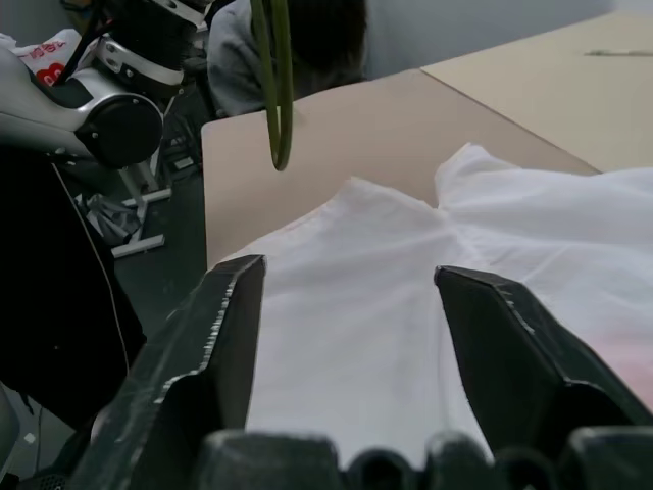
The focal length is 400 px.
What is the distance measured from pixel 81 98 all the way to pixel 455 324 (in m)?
0.304

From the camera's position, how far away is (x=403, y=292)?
310mm

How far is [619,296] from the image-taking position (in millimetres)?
263

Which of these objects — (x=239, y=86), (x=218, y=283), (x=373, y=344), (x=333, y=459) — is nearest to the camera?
(x=333, y=459)

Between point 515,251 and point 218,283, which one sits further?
point 515,251

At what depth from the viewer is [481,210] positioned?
12.61 inches

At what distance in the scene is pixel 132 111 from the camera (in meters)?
0.297

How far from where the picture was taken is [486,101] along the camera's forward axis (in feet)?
1.838

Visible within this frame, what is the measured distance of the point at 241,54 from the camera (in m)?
0.981

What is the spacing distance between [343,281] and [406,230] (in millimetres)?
70

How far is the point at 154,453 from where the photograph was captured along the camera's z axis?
58mm

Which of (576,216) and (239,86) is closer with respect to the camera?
(576,216)

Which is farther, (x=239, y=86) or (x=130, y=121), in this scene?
(x=239, y=86)

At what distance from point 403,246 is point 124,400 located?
0.966 feet

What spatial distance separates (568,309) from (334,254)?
182mm

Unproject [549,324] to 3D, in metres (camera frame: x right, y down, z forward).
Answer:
(0.038, 0.014, 0.066)

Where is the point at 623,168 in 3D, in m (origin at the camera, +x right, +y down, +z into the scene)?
(0.296, -0.071, 0.389)

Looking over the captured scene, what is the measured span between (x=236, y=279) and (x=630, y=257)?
1.010ft

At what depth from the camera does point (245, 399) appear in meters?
0.073

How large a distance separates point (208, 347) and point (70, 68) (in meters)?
0.320

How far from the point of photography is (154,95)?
0.312 meters

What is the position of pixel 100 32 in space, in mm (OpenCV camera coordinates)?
(-157, -149, 285)

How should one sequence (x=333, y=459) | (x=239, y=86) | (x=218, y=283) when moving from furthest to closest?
(x=239, y=86) > (x=218, y=283) > (x=333, y=459)
